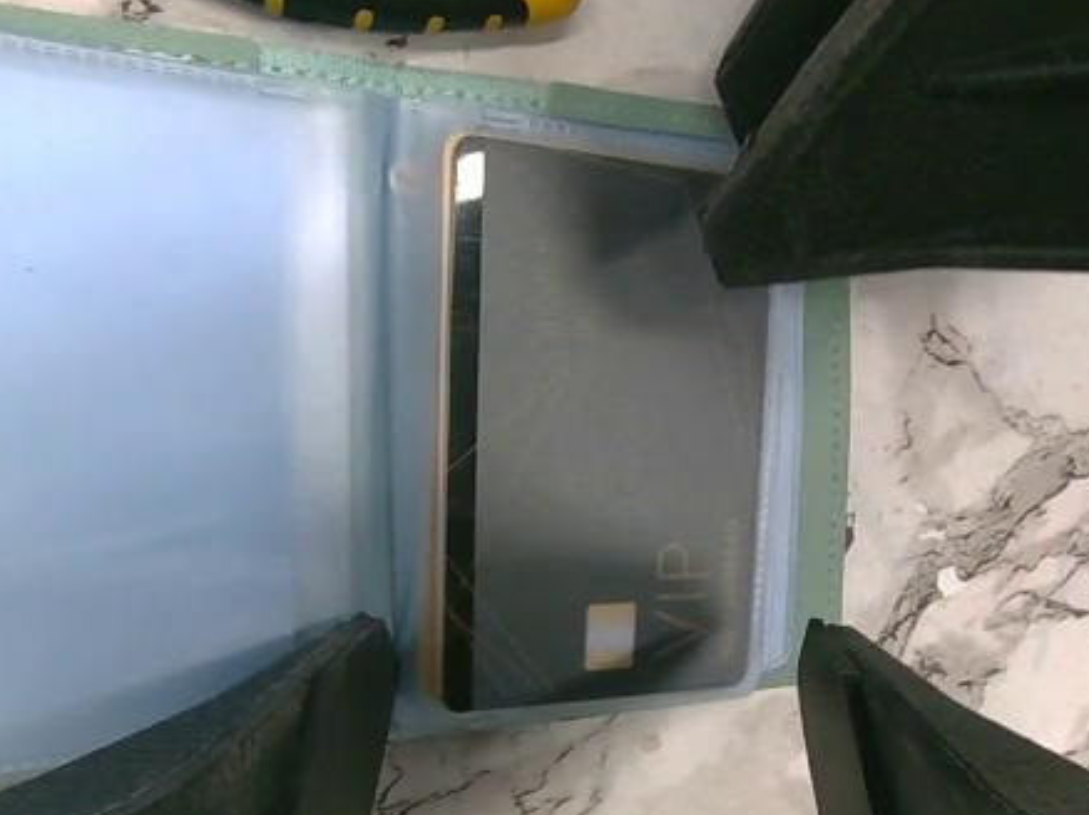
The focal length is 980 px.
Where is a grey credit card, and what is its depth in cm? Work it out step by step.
Pixel: (605, 364)
Opposite edges: (599, 697), (611, 161)
Apparent size = √((611 − 599)² + (697 − 161)²) = 536 px
Physical size ≈ 8.4 cm
Distance from the camera = focal length × physical size ÷ apparent size = 980 × 8.4 ÷ 536 = 15.4 cm
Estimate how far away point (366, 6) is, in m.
0.128
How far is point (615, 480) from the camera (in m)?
0.154
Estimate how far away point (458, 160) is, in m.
0.136
